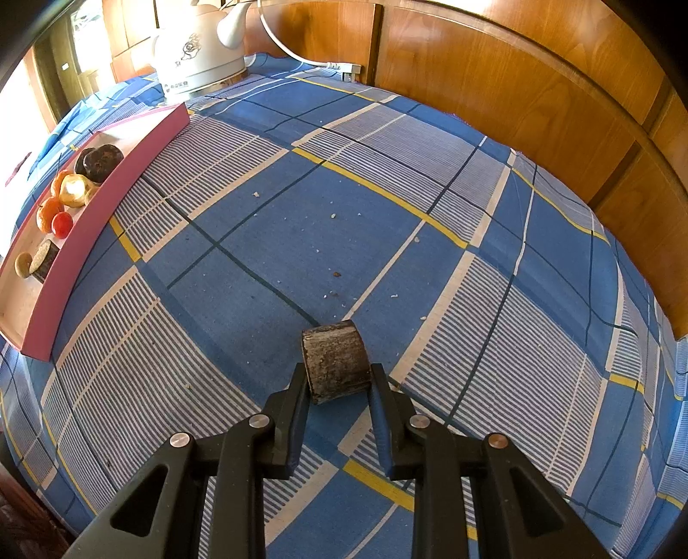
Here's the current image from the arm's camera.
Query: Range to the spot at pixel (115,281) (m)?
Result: From where the picture was taken, the spot at pixel (115,281) is about 0.136 meters away.
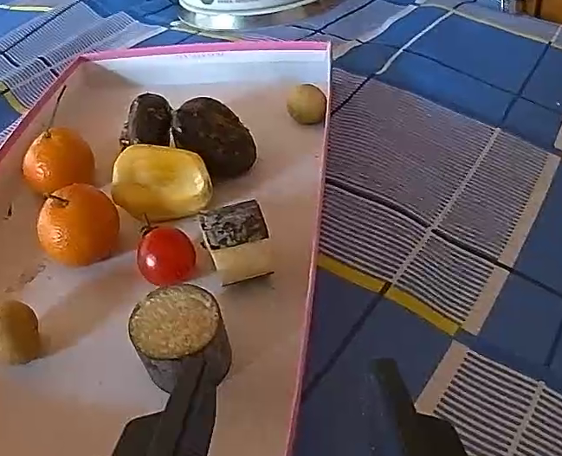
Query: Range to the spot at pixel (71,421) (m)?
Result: From where the picture was taken, the spot at pixel (71,421) is about 0.190 meters away.
